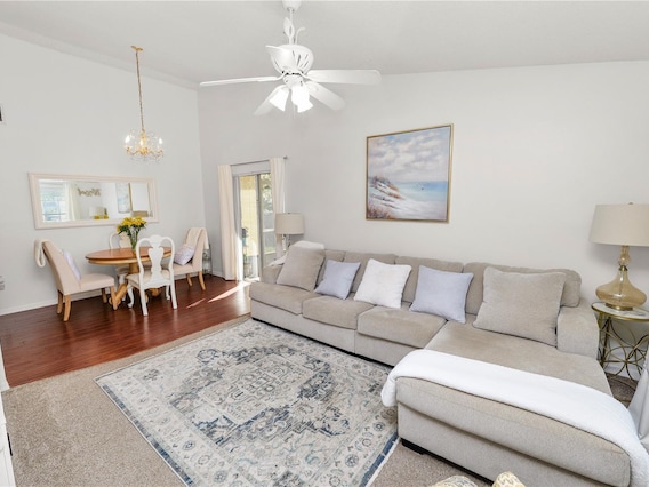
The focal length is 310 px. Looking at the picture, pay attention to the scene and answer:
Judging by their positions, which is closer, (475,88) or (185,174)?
(475,88)

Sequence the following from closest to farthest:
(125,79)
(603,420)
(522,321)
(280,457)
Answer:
1. (603,420)
2. (280,457)
3. (522,321)
4. (125,79)

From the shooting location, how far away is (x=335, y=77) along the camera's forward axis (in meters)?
2.20

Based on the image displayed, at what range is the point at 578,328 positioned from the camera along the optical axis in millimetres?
1981

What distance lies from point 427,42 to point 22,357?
4.54 m

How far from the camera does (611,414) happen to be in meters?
1.32

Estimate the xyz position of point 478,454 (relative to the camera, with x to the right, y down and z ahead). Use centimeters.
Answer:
(76, 104, 151)

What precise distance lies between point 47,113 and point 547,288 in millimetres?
6034

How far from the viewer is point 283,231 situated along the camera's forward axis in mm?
4198

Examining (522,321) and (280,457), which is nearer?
(280,457)

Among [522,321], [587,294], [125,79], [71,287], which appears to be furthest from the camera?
[125,79]

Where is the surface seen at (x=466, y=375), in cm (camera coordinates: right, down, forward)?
(75, 69, 161)

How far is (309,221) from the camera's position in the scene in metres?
4.45

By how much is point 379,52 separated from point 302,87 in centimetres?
108

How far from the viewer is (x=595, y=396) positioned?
1.44 metres

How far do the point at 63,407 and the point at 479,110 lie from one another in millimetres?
4171

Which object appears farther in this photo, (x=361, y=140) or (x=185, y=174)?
(x=185, y=174)

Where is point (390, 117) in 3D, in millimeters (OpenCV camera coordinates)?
(754, -1448, 3515)

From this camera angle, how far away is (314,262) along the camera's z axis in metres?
3.55

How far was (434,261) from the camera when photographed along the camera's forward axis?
301cm

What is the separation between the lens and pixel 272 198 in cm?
472

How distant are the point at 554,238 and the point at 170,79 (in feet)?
19.2

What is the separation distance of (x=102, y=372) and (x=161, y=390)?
682mm
